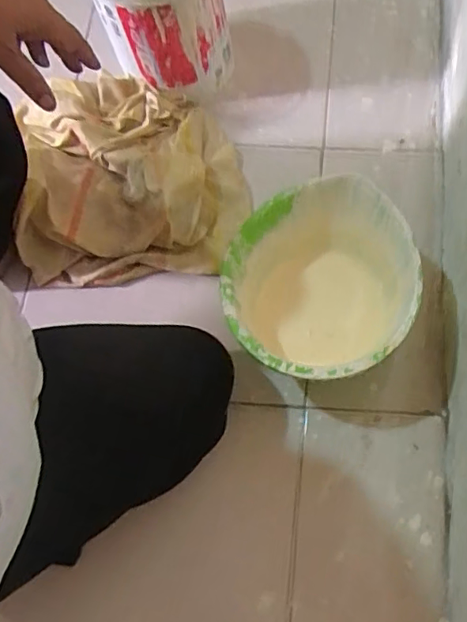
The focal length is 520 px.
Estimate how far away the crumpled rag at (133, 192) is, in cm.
74.5
